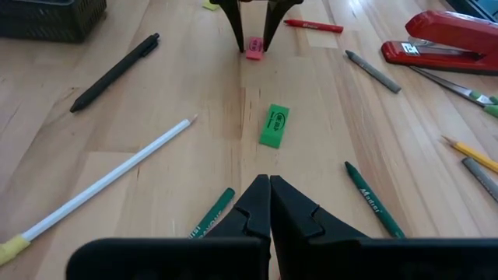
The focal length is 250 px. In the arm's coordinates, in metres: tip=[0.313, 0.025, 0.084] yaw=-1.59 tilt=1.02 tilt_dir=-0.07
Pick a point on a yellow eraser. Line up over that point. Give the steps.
Yellow eraser: pixel (12, 247)
Where the gripper would land: (250, 247)
Error right in the image ≈ -0.160 m
Error up in the image ≈ -0.006 m
Image right, in the arm's axes = (cos(yaw), sin(yaw)) = (cos(-1.59), sin(-1.59)) = (-0.019, -1.000)
Image up, in the arm's axes = (-sin(yaw), cos(yaw)) = (1.000, -0.019)
Move = error right · image right + error up · image up = -0.160 · (-0.019, -1.000) + (-0.006) · (1.000, -0.019) = (-0.003, 0.160) m
New position = tip + move = (0.313, 0.025) + (-0.003, 0.160) = (0.310, 0.185) m
Length of the move = √((-0.003)² + 0.160²) = 0.160 m
Lined up to begin with (within 0.02 m)? 0.160 ≥ 0.02, so no
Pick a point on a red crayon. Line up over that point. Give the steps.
Red crayon: pixel (294, 22)
Where the gripper would land: (250, 247)
Error right in the image ≈ 0.065 m
Error up in the image ≈ 0.310 m
Image right, in the arm's axes = (cos(yaw), sin(yaw)) = (cos(-1.59), sin(-1.59)) = (-0.019, -1.000)
Image up, in the arm's axes = (-sin(yaw), cos(yaw)) = (1.000, -0.019)
Move = error right · image right + error up · image up = 0.065 · (-0.019, -1.000) + 0.310 · (1.000, -0.019) = (0.309, -0.071) m
New position = tip + move = (0.313, 0.025) + (0.309, -0.071) = (0.622, -0.046) m
Length of the move = √(0.309² + (-0.071)²) = 0.317 m
Lined up to begin with (within 0.02 m)? 0.317 ≥ 0.02, so no
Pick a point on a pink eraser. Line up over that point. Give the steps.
Pink eraser: pixel (254, 50)
Where the gripper would land: (250, 247)
Error right in the image ≈ 0.007 m
Error up in the image ≈ 0.234 m
Image right, in the arm's axes = (cos(yaw), sin(yaw)) = (cos(-1.59), sin(-1.59)) = (-0.019, -1.000)
Image up, in the arm's axes = (-sin(yaw), cos(yaw)) = (1.000, -0.019)
Move = error right · image right + error up · image up = 0.007 · (-0.019, -1.000) + 0.234 · (1.000, -0.019) = (0.234, -0.011) m
New position = tip + move = (0.313, 0.025) + (0.234, -0.011) = (0.547, 0.014) m
Length of the move = √(0.234² + (-0.011)²) = 0.234 m
Lined up to begin with (within 0.02 m)? 0.234 ≥ 0.02, so no
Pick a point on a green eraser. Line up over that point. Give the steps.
Green eraser: pixel (274, 128)
Where the gripper would land: (250, 247)
Error right in the image ≈ 0.023 m
Error up in the image ≈ 0.106 m
Image right, in the arm's axes = (cos(yaw), sin(yaw)) = (cos(-1.59), sin(-1.59)) = (-0.019, -1.000)
Image up, in the arm's axes = (-sin(yaw), cos(yaw)) = (1.000, -0.019)
Move = error right · image right + error up · image up = 0.023 · (-0.019, -1.000) + 0.106 · (1.000, -0.019) = (0.106, -0.025) m
New position = tip + move = (0.313, 0.025) + (0.106, -0.025) = (0.419, 0.000) m
Length of the move = √(0.106² + (-0.025)²) = 0.109 m
Lined up to begin with (within 0.02 m)? 0.109 ≥ 0.02, so no
